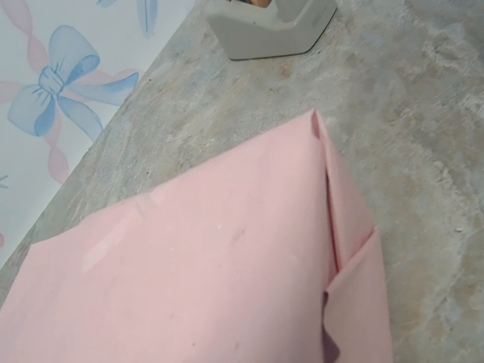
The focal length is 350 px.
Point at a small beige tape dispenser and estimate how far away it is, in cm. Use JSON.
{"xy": [271, 13], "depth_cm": 29.1}
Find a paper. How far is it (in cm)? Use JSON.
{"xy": [177, 292], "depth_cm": 11.5}
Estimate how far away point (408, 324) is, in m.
0.15
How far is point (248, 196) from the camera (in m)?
0.12
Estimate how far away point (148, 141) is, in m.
0.39
